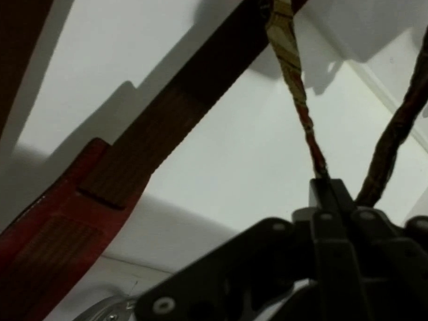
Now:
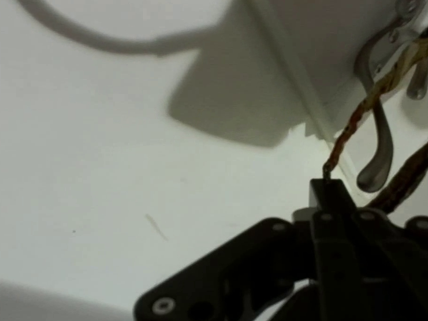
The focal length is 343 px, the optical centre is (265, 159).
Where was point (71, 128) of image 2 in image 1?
[283, 158]
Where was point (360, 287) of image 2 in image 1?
on the gripper
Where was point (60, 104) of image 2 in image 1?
[279, 148]
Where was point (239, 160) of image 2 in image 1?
[361, 159]
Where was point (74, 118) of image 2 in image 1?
[284, 153]
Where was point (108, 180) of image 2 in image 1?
[298, 182]
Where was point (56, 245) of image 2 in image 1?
hidden
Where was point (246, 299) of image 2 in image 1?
on the gripper
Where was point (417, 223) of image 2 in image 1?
on the gripper
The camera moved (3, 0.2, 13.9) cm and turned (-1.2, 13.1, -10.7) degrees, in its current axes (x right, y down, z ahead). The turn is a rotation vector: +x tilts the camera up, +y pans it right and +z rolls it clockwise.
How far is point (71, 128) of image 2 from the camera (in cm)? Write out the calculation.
Same point in image 1: (283, 158)
Lens distortion: small
Without the rotation = (283, 158) rotated by (1.2, -13.1, 10.7) degrees = (205, 147)
Shift in x = 205 − 71 = 134 px
Pixels from centre = 205 − 265 = -60 px
Depth = (focal length × move right − pixels from centre × move ahead) ÷ shift = (343 × 3 − (-60) × 13.9) ÷ 134 = (1029 − (-834)) ÷ 134 = 1863 ÷ 134 = 13.9 cm
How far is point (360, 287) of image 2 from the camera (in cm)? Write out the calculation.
Same point in image 1: it moves with the camera, so can't triangulate
Depth by eye ≈ 8.4 cm
